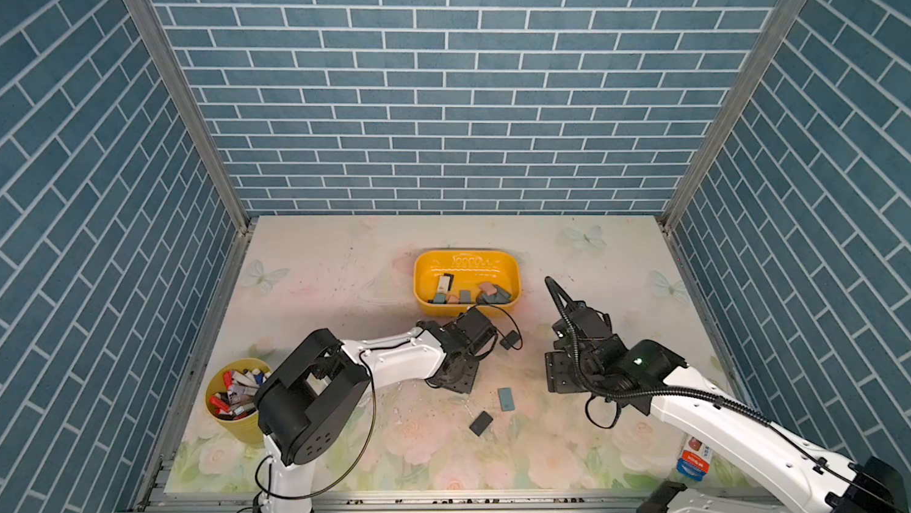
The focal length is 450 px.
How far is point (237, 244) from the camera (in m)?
1.241
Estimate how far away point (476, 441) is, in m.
0.862
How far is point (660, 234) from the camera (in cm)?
122.1
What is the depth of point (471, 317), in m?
0.767
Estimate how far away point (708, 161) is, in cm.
110.2
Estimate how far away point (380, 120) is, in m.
1.031
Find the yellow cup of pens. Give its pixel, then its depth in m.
(232, 400), 0.781 m
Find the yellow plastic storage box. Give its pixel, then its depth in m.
(471, 268), 1.124 m
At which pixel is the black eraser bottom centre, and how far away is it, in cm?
(483, 421), 88.3 cm
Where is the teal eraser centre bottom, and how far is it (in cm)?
(507, 403), 90.1 cm
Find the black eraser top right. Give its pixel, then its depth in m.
(512, 337), 0.993 m
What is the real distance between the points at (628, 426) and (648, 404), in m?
0.386
